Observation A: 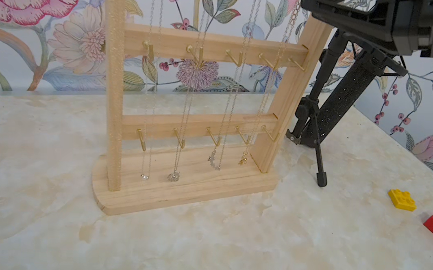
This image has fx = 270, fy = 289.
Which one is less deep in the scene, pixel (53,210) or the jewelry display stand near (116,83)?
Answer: The jewelry display stand near (116,83).
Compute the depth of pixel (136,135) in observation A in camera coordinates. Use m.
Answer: ~0.286 metres.
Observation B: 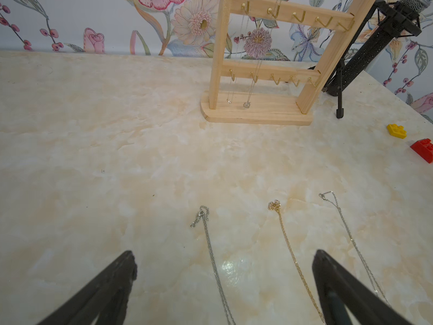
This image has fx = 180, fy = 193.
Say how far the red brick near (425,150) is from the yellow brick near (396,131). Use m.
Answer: ~0.063 metres.
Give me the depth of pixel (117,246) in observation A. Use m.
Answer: ~0.279 metres.
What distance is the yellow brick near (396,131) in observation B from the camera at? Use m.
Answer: ~0.407 metres.
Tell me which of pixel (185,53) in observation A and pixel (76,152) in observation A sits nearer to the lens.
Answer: Pixel (185,53) in observation A.
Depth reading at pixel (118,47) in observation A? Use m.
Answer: ~0.223 metres.
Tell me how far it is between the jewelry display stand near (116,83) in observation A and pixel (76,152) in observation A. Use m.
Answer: ~0.170 metres.
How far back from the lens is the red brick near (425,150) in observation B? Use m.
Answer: ~0.374 metres.
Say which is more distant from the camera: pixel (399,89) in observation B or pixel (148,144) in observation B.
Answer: Pixel (399,89) in observation B.
